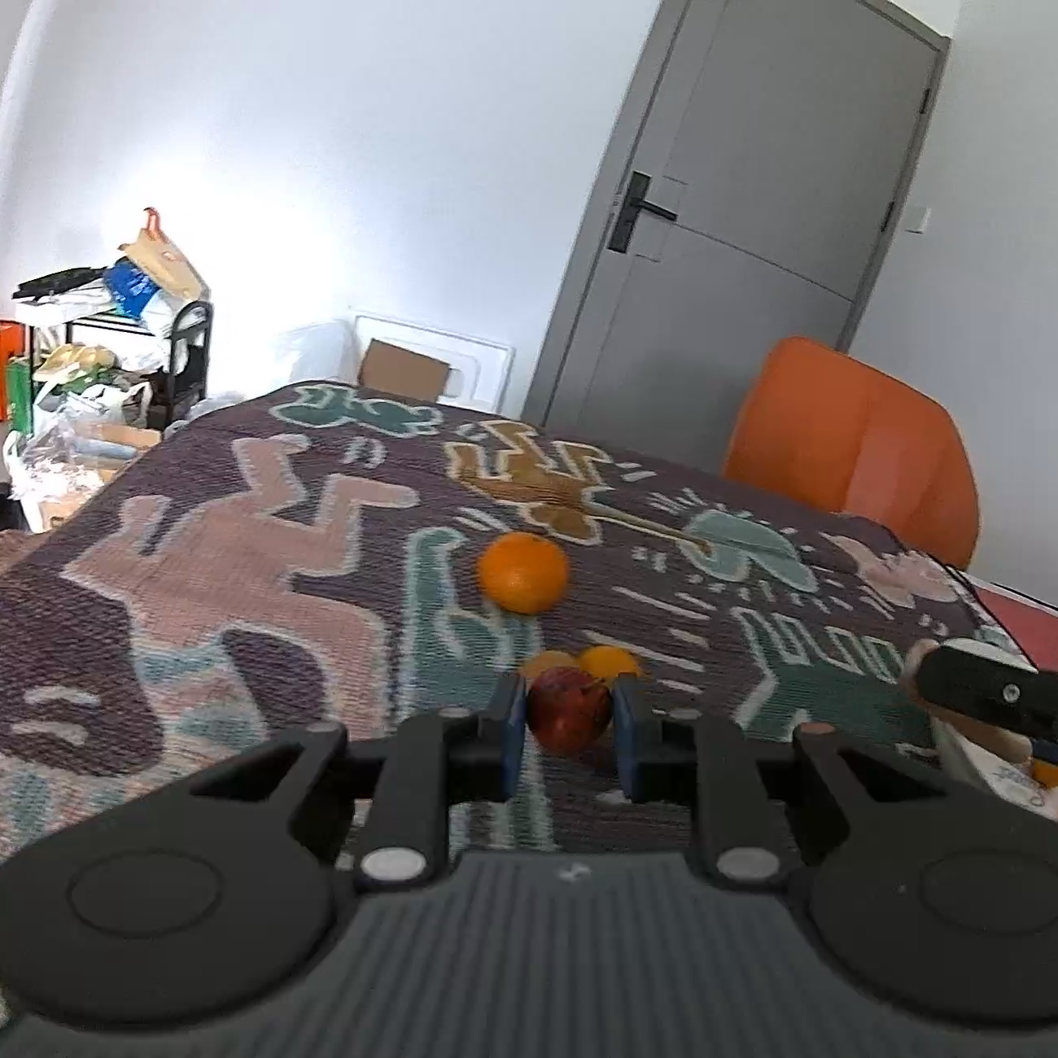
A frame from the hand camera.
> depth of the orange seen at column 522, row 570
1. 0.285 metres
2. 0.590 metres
1
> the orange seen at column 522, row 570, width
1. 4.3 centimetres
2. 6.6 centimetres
1
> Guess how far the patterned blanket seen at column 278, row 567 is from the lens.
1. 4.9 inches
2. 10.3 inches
2
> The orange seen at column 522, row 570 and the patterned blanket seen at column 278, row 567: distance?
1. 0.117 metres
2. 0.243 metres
1
